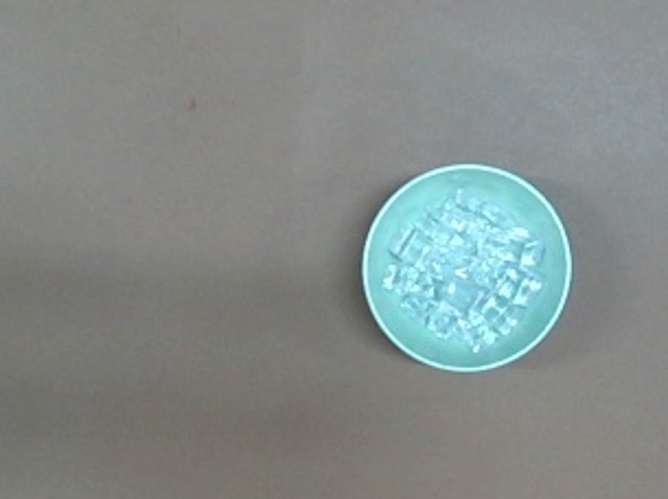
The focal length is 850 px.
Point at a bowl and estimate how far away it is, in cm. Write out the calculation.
Location: (469, 265)
Edge pixels: (362, 269), (572, 269)
Apparent size = 572 - 362 = 210 px
Physical size: about 14.0 cm
Distance from the camera = focal length * physical size / apparent size = 850 * 14.0 / 210 = 56.7 cm
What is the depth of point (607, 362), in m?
0.616
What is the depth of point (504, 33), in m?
0.578
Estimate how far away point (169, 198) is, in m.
0.600
